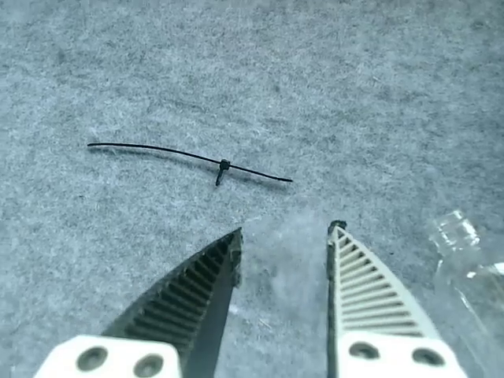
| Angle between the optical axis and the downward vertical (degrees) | 16 |
